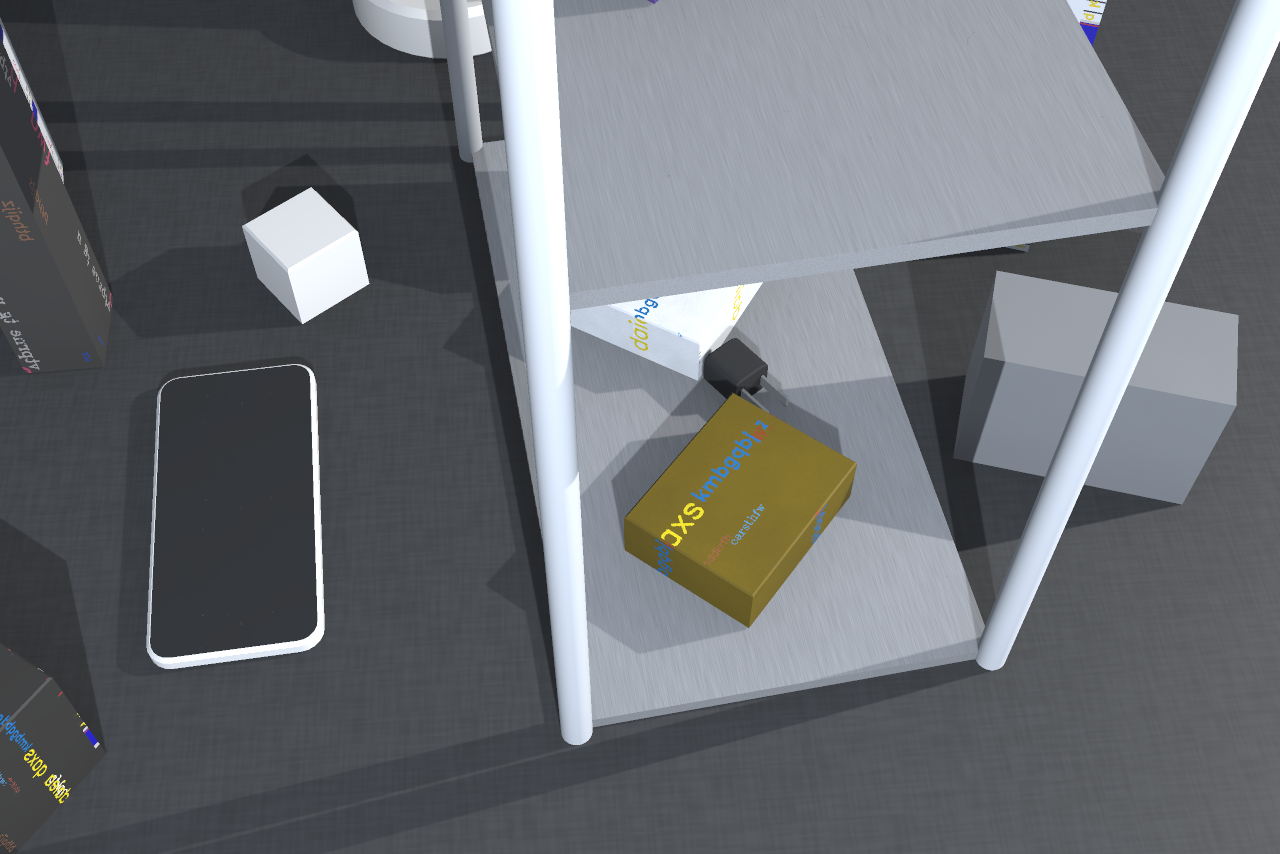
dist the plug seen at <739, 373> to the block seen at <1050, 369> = 0.143 metres
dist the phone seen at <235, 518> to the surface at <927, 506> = 0.315 metres
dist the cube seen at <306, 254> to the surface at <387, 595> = 0.178 metres
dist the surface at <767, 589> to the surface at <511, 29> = 0.363 metres
